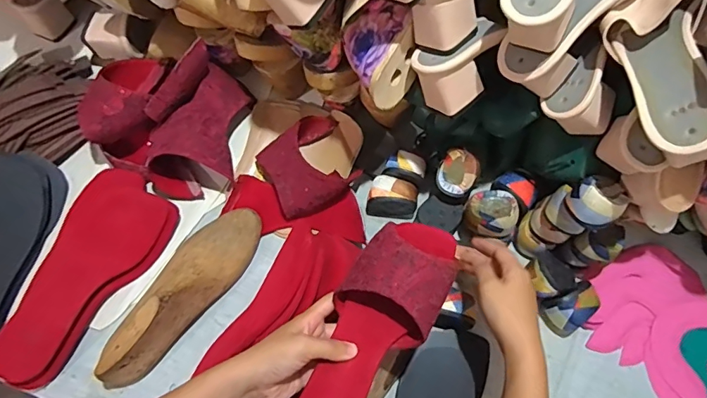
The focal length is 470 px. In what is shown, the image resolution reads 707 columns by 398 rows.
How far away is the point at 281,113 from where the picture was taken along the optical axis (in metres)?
0.656

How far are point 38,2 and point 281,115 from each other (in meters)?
0.369

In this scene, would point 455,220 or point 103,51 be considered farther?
point 103,51

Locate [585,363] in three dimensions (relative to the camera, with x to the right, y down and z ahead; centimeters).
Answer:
(27.7, 19.5, 55.3)

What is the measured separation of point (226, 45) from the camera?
1.980 ft

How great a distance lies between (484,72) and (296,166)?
9.65 inches

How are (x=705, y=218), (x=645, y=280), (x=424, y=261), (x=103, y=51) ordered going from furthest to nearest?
(x=103, y=51) → (x=645, y=280) → (x=705, y=218) → (x=424, y=261)

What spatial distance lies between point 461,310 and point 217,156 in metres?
0.342

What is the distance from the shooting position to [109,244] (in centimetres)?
58.5

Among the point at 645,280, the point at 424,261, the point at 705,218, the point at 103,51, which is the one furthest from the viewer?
the point at 103,51

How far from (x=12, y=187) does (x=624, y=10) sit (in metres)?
0.689

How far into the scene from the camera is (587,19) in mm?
409

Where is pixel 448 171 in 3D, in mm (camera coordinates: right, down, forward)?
(116, -33, 570)

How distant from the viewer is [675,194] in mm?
456

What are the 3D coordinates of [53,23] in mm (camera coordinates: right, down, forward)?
(-434, -255, 707)

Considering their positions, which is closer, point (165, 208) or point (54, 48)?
point (165, 208)

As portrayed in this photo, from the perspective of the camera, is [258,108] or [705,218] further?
[258,108]

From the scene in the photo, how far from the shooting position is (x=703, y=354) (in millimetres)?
539

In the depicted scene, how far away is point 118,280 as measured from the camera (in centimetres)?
58.2

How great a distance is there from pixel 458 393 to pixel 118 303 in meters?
0.416

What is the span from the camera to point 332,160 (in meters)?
0.636

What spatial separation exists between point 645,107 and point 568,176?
13.5 cm

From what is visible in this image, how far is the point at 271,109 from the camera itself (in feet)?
2.146
